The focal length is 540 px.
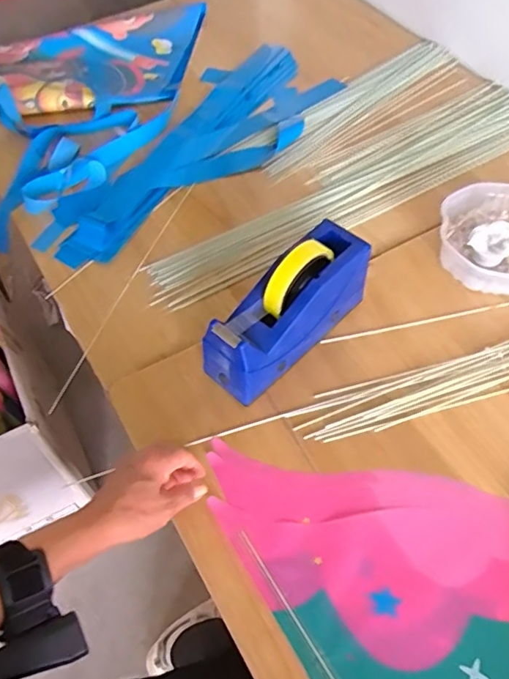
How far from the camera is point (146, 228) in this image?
0.743 meters

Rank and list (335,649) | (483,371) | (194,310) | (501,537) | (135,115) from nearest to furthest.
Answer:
1. (335,649)
2. (501,537)
3. (483,371)
4. (194,310)
5. (135,115)

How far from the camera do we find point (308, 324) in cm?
57.1

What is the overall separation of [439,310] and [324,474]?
0.255 meters

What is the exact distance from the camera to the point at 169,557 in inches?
38.64

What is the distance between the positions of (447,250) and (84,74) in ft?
2.267

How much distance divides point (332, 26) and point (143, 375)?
1.002 m

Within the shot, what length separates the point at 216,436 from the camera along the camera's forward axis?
56.0 centimetres

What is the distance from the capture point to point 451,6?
3.737 feet

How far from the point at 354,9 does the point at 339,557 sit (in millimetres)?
1166

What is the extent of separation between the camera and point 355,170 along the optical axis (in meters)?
0.815

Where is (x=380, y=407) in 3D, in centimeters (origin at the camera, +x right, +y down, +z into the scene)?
(13.4, 7.3, 57.6)

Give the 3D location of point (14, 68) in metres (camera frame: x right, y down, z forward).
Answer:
(-0.415, -0.466, 0.950)

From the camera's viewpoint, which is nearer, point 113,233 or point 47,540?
point 47,540

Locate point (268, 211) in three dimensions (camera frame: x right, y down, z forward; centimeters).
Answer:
(1.9, -18.1, 78.1)

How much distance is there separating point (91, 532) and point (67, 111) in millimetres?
752

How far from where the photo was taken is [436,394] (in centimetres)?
58.2

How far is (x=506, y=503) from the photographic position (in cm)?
51.9

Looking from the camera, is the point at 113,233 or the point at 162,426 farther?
the point at 113,233

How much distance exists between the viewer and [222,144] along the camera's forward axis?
0.850m

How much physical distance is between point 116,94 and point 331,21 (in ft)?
1.914

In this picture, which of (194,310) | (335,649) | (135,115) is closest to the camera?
(335,649)

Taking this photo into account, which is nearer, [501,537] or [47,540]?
[47,540]
